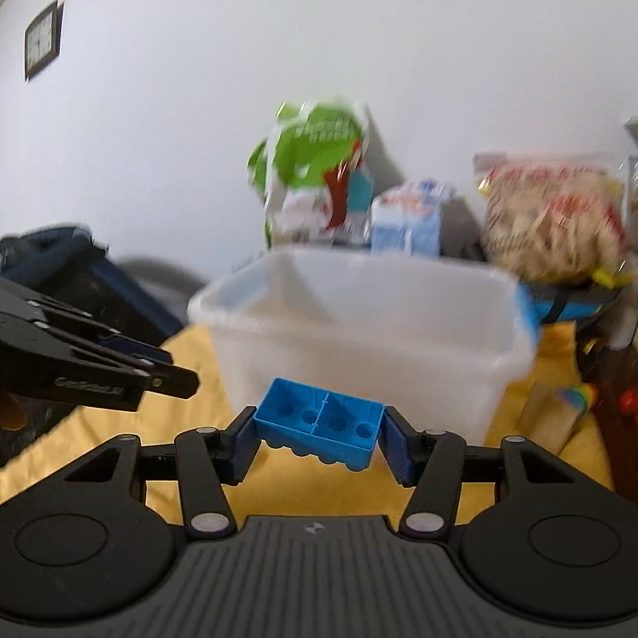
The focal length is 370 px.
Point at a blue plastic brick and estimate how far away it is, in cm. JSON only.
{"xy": [306, 419], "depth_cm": 13.2}
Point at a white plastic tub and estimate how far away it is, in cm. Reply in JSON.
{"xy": [333, 304], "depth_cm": 43.1}
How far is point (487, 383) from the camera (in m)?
0.224
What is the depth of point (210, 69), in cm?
64.7
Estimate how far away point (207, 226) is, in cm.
85.9
